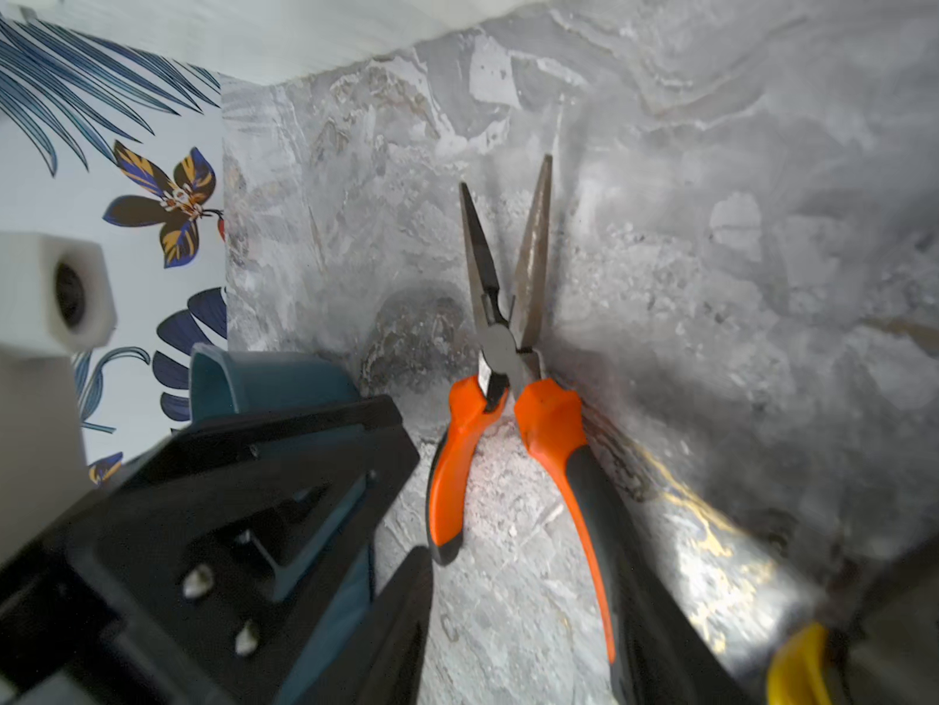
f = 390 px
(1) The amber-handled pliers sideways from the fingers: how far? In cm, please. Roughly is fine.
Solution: 2 centimeters right.
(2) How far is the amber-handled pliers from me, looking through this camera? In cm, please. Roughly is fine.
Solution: About 7 centimeters from the camera.
